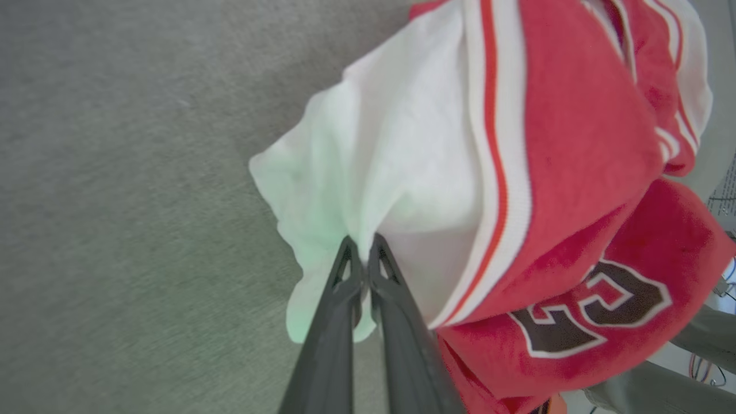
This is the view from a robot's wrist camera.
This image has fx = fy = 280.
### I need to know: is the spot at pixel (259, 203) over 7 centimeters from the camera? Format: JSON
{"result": true}

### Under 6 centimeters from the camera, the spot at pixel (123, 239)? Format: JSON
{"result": false}

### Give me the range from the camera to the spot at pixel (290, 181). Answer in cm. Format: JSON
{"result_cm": 11.7}

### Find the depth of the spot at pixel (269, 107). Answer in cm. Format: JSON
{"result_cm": 12.2}

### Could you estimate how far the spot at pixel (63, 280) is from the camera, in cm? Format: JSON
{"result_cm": 10.4}

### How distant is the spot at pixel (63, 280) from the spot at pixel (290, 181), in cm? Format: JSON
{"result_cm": 9.7}

